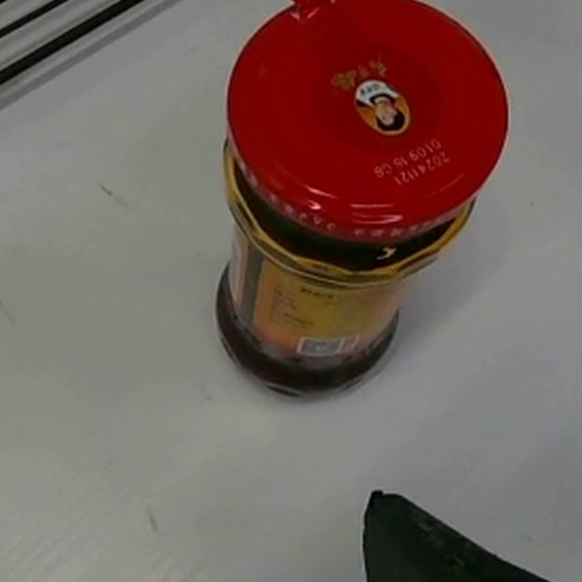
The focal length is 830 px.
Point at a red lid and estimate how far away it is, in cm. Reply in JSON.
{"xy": [367, 102], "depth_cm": 19.0}
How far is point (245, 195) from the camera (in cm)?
20.8
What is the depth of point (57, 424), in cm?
31.0
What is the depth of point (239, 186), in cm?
20.8
